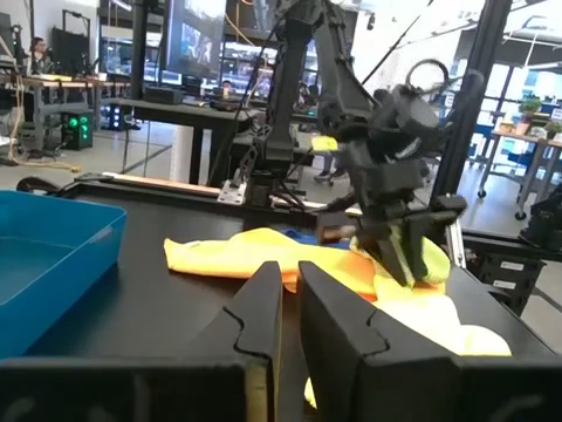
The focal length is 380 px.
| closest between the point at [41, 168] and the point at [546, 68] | the point at [41, 168] |
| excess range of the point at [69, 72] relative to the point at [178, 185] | 11.3 feet |
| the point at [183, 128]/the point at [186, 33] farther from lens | the point at [183, 128] |
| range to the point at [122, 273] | 1.5 feet |
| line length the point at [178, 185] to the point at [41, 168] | 11.4 feet |
